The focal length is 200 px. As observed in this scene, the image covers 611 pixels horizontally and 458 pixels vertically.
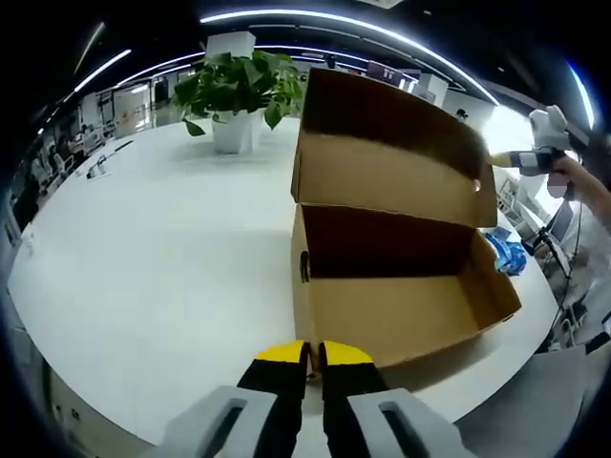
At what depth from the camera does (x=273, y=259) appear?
261mm

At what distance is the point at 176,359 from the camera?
147 mm

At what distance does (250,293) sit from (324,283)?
8.6cm

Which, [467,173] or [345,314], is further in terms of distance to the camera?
[467,173]

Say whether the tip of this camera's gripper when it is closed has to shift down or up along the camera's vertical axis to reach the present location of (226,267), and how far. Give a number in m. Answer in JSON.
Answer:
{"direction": "up", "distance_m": 0.025}

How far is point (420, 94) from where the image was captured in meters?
2.391

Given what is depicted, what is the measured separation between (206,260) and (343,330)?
190 mm

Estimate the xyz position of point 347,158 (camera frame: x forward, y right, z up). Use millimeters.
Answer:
(212, 37, 101)

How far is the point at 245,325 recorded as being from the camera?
19.3 centimetres

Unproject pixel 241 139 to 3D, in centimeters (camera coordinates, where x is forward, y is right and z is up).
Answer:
(44.6, -19.3, 28.2)

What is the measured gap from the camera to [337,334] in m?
0.190

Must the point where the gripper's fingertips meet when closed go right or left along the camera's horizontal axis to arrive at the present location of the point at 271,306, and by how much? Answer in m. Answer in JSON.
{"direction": "left", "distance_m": 0.046}

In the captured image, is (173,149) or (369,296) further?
(173,149)

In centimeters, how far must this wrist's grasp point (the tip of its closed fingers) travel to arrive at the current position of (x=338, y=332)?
8.1

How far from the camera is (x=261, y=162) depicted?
451 millimetres

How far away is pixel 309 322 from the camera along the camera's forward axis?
11.5 centimetres

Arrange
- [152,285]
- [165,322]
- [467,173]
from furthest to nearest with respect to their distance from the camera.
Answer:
[467,173], [152,285], [165,322]

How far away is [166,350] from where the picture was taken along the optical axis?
0.491ft

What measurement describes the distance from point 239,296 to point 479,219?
1.288ft

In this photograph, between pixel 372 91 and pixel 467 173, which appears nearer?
pixel 372 91

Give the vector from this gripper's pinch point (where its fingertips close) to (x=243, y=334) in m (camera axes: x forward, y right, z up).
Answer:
(0.062, -0.071, -0.039)

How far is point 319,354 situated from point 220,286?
164mm

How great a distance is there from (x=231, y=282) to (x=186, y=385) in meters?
0.134

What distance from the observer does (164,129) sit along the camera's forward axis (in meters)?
0.667

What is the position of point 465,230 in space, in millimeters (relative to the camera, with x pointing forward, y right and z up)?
(243, 229, 26)

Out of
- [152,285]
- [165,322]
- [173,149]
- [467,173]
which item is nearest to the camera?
[165,322]

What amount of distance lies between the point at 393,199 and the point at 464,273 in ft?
0.634
